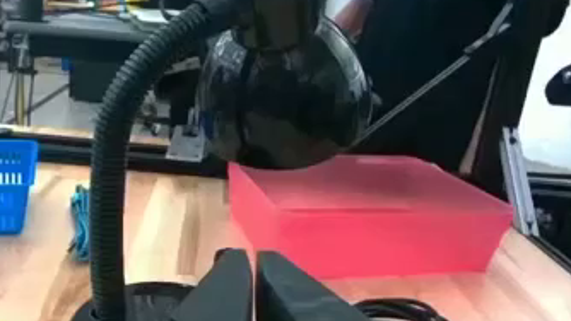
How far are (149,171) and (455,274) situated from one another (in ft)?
1.35

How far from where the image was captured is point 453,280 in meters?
0.58

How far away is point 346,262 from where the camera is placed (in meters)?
0.55

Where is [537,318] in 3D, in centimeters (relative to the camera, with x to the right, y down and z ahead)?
(22.8, 14.6, 53.9)

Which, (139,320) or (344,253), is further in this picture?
(344,253)

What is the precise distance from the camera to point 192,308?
7.7 centimetres

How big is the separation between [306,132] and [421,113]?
1.502 feet

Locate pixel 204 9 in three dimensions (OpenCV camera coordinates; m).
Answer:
(-0.048, -0.088, 0.320)

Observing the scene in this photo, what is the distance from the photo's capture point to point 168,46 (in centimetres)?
30.4

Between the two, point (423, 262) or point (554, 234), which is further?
point (554, 234)

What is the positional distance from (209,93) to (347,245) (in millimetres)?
208

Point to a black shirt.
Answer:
(452,4)

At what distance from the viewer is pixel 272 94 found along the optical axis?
0.42m

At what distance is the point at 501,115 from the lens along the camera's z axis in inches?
30.50

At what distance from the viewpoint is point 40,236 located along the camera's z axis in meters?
0.52

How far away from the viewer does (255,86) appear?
41.4 centimetres

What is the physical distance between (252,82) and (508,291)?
1.138 ft

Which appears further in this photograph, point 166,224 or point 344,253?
point 166,224
